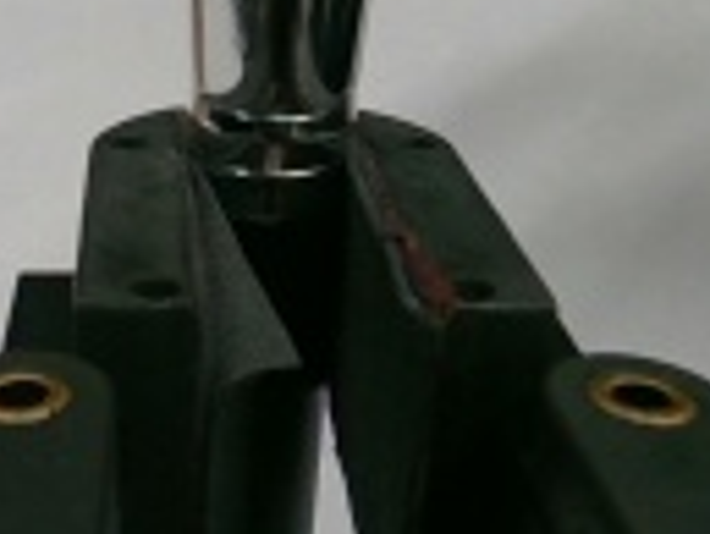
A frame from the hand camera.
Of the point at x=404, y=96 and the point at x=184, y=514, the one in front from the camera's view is the point at x=184, y=514.
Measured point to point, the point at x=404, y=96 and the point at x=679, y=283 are 7.8 centimeters apart.
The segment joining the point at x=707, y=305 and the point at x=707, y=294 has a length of 0.4 centimeters.
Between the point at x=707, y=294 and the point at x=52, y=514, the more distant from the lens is the point at x=707, y=294.
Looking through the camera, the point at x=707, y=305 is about 25.7 centimeters away.
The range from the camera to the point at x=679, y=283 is 26.0 centimeters.
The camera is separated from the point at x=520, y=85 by 30.9 centimeters.
